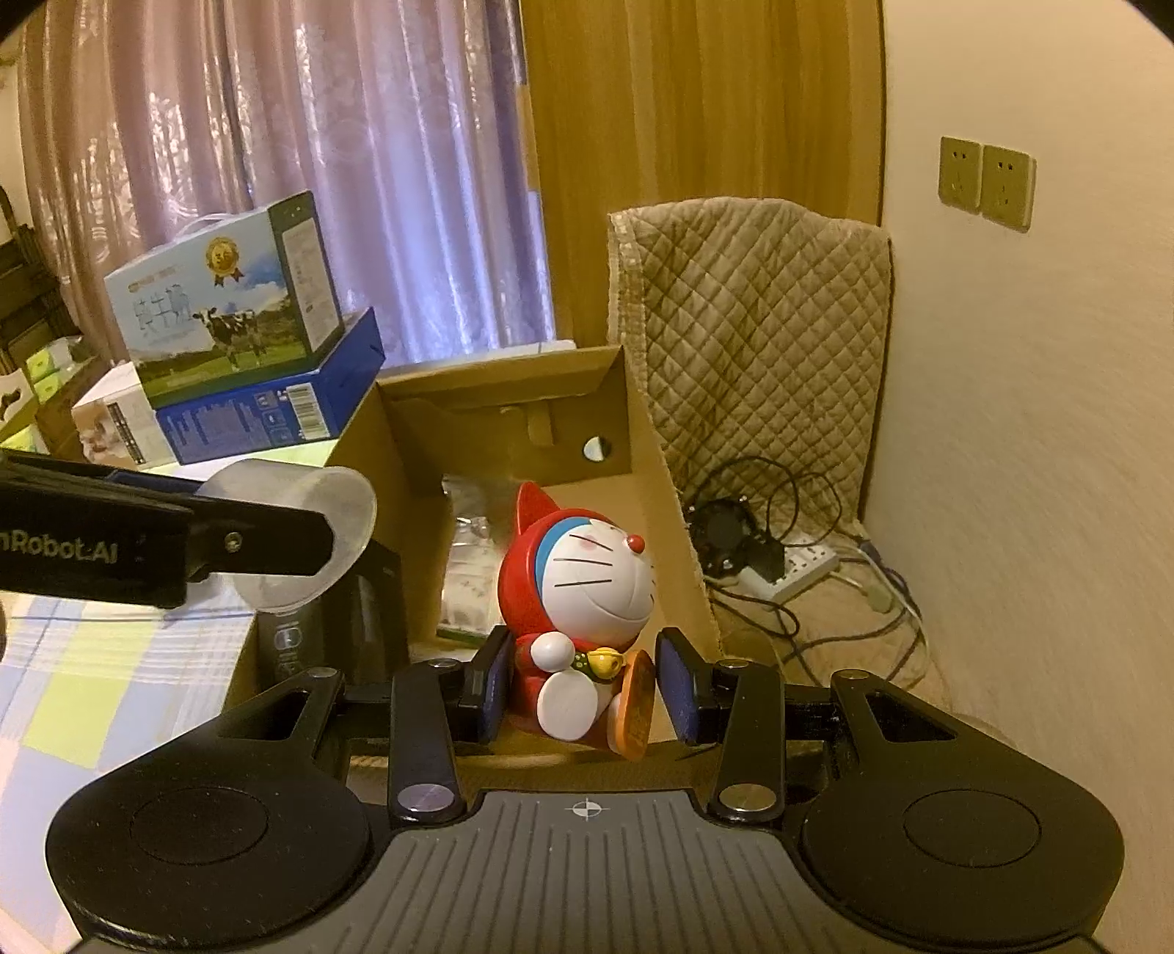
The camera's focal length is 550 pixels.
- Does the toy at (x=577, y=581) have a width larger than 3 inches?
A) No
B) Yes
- A
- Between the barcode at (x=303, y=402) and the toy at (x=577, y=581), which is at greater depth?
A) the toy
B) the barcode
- B
